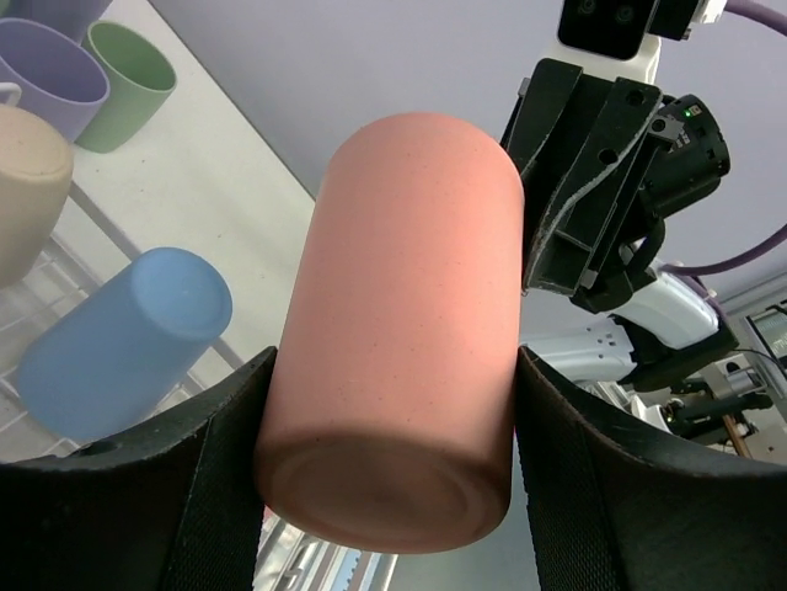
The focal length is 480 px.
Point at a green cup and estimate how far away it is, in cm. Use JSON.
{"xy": [127, 54], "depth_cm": 46.1}
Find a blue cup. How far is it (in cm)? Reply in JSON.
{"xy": [100, 369], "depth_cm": 26.9}
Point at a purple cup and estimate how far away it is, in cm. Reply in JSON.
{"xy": [64, 85], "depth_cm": 40.4}
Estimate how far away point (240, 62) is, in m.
0.759
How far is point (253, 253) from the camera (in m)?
0.578
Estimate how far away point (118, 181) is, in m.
0.481
